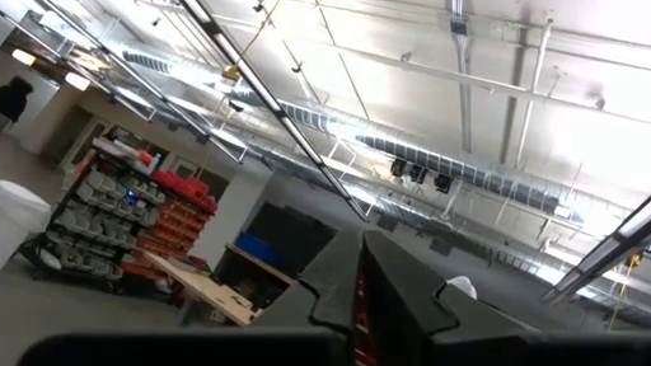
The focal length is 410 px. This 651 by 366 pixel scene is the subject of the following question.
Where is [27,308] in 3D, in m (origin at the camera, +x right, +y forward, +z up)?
(-2.056, 2.822, -0.864)

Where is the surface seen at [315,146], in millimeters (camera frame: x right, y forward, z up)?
(-118, 5136, 451)

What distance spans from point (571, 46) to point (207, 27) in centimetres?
260.0

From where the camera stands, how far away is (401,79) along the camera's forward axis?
3593 mm

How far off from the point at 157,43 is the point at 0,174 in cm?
234.4

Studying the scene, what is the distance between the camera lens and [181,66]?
506.6 cm

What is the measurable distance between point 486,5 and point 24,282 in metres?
3.883

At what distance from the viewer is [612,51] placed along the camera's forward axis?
7.857 feet

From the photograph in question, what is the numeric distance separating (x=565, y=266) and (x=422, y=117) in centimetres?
209.3

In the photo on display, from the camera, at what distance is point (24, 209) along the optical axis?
10.385 ft

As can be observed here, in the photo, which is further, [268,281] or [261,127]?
[261,127]

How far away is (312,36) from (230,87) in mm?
1667

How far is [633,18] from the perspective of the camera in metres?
2.158

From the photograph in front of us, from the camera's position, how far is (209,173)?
203.01 inches

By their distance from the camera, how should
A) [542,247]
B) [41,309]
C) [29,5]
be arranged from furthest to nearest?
[29,5] → [542,247] → [41,309]

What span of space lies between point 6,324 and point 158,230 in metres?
1.774

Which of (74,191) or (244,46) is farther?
(244,46)

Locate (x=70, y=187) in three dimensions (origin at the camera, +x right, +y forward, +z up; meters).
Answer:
(-2.242, 3.606, -0.039)

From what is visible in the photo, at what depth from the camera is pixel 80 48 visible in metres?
5.190

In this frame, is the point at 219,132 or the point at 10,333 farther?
the point at 219,132

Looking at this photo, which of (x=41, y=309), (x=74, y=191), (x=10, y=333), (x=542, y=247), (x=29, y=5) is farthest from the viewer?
(x=29, y=5)

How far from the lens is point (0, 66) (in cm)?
501.1

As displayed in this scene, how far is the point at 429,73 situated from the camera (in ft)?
10.552
